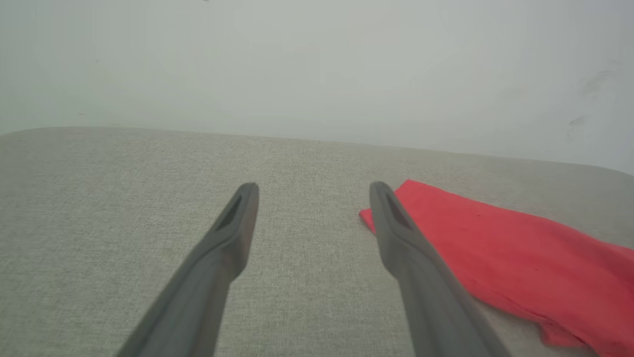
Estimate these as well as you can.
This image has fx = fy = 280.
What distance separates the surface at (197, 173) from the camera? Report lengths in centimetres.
That's 31.7cm.

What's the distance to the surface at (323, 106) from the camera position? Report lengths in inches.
The surface at (323, 106) sits about 23.2in away.

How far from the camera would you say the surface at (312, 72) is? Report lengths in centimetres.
I'd say 55.0cm.

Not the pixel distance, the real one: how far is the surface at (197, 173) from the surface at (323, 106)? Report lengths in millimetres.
Best guess: 344mm.

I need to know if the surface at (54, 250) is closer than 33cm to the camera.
Yes.

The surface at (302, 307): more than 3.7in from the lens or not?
Yes.

